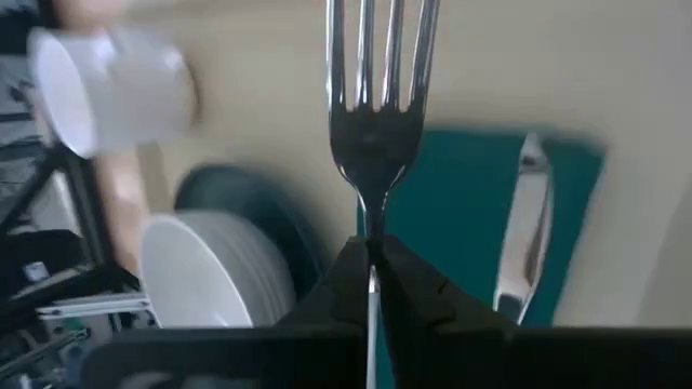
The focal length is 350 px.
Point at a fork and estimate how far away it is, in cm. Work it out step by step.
Pixel: (373, 135)
Edges: (330, 128), (422, 128)
Size in pixels = 422 - 330 = 92 px
Physical size: about 2.5 cm
Depth = focal length * physical size / size in pixels = 350 * 2.5 / 92 = 9.5 cm
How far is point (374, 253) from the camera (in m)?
0.092
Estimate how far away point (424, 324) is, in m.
0.062
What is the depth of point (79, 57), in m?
0.232
